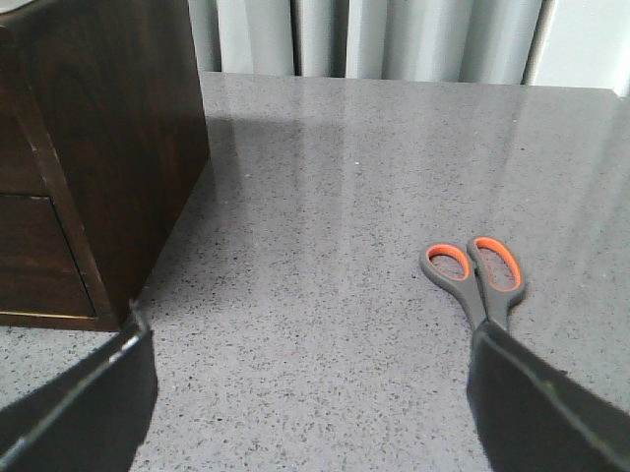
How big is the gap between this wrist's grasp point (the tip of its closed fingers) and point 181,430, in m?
0.204

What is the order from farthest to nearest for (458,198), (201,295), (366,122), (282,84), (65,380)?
(282,84)
(366,122)
(458,198)
(201,295)
(65,380)

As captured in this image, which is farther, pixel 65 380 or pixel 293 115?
pixel 293 115

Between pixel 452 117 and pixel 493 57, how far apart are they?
0.155 metres

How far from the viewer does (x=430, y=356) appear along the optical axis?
0.324 metres

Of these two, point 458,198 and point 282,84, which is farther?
point 282,84

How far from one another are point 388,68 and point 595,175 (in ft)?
1.124

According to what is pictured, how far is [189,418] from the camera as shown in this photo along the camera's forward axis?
0.289m

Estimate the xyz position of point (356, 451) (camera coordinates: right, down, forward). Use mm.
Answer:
(21, 127, 273)

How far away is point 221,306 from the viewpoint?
359 mm

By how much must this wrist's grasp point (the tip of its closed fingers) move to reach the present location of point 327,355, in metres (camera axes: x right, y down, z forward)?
(0.005, 0.055, 0.207)

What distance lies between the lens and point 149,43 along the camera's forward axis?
0.354m

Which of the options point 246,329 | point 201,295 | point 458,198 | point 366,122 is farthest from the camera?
point 366,122

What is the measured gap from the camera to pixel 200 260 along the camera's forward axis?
1.307 ft

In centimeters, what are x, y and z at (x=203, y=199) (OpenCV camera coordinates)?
(-11.2, -2.6, 46.8)

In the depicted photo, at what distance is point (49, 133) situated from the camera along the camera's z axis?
246mm

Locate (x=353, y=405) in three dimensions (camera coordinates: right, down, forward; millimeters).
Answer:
(21, 110, 295)

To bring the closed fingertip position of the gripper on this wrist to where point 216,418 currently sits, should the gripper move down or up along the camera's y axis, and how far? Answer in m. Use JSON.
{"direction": "down", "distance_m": 0.083}

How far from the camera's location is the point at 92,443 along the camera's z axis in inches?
3.34

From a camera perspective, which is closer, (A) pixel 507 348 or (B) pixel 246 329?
(A) pixel 507 348

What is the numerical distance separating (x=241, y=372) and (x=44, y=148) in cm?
17.5

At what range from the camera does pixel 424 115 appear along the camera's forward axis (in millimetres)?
616

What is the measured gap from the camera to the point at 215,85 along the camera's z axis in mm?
690

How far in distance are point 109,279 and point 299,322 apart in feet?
0.431

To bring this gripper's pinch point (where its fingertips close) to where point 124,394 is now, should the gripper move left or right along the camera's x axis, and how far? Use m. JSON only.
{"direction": "left", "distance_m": 0.039}

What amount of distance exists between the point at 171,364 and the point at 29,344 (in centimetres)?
10.1

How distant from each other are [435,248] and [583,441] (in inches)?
13.05
